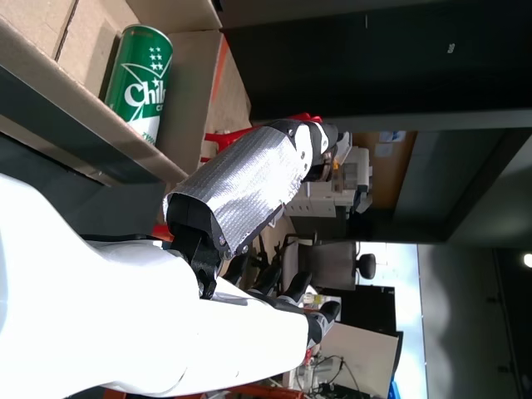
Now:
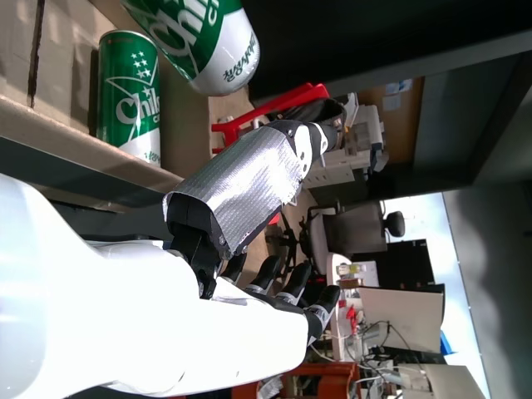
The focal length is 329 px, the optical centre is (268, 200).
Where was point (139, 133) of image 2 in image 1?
[141, 116]
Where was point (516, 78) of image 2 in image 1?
[499, 151]
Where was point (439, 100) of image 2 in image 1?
[427, 156]
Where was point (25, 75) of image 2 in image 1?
[52, 43]
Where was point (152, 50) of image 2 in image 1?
[168, 48]
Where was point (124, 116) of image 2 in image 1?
[131, 99]
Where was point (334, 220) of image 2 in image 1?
[309, 251]
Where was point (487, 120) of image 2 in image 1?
[468, 184]
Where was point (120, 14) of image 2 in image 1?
[146, 12]
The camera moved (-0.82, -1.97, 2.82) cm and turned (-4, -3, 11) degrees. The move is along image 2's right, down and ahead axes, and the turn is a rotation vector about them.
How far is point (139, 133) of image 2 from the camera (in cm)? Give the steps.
In image 1: (141, 116)
Lens distortion: small
Without the rotation = (141, 116) rotated by (4, 3, -11) degrees = (143, 117)
Shift in y = 117 - 133 = -16 px
Pixels from centre = 117 - 200 = -83 px
Depth = (focal length * move down - pixels from centre * move ahead) / shift = (329 * (-1.97) - (-83) * 2.82) / (-16) = (-648.13 - (-234.06)) / (-16) = -414.07 / (-16) = 25.9 cm
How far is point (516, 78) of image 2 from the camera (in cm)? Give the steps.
In image 1: (499, 151)
Lens distortion: small
Without the rotation = (499, 151) rotated by (4, 3, -11) degrees = (513, 77)
Shift in x = 513 - 516 = -3 px, too small to triangulate
Estimated depth ≈ 299.8 cm
